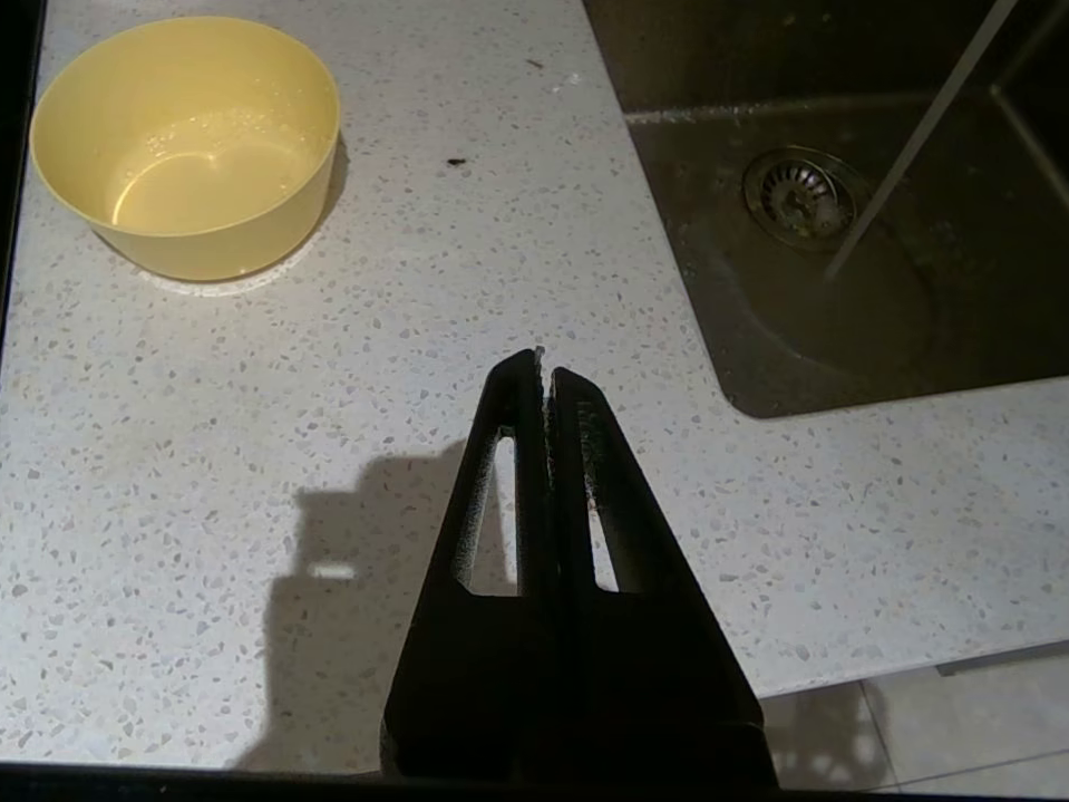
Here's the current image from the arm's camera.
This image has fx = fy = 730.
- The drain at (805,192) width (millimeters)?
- approx. 100 mm
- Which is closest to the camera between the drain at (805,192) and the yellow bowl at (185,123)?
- the yellow bowl
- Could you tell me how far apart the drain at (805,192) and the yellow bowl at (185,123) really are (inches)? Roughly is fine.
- approx. 21 in
